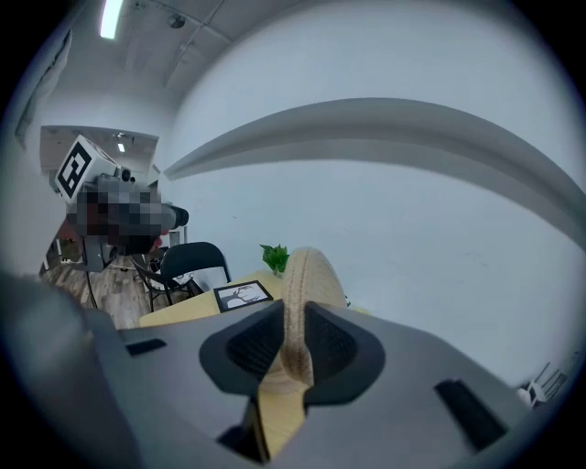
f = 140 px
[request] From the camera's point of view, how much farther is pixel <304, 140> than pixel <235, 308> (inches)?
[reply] 6.0
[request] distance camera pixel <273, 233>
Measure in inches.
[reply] 28.9
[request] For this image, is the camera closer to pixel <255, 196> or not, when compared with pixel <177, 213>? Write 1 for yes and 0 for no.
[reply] 0
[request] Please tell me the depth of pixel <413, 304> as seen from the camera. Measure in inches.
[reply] 16.4
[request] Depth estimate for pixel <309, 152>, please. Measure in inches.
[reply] 23.3
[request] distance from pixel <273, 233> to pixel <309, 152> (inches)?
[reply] 17.3
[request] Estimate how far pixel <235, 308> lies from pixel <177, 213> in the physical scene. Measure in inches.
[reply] 16.9
